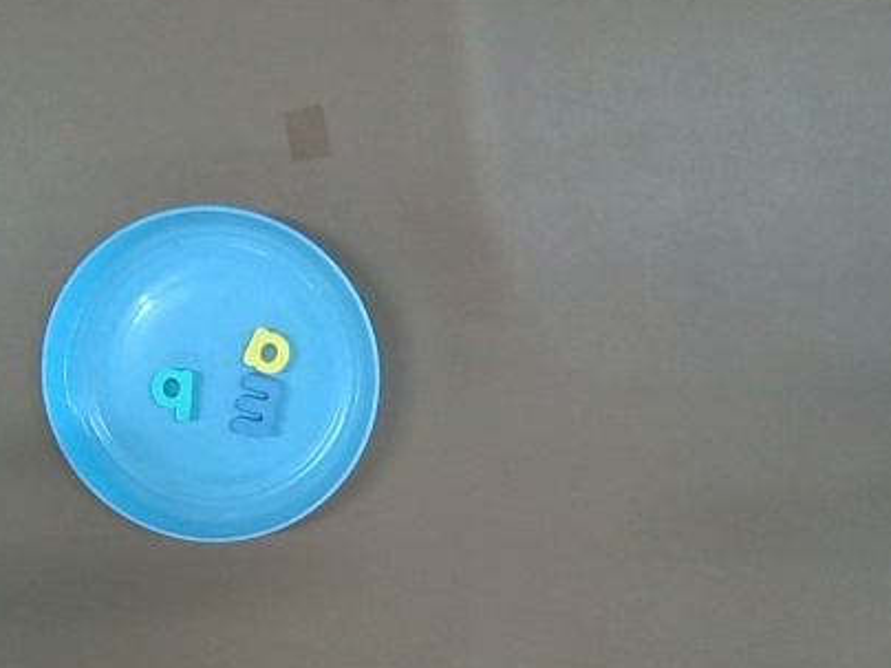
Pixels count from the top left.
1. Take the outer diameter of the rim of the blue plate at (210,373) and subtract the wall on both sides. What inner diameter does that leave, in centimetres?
approx. 18.8 cm
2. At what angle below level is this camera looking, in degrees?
approx. 83 degrees
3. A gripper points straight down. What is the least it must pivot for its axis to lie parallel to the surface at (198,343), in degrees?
approx. 90 degrees
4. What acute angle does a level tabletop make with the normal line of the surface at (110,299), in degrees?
approx. 67 degrees
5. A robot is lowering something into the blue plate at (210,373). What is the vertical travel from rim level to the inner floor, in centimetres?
approx. 1.8 cm
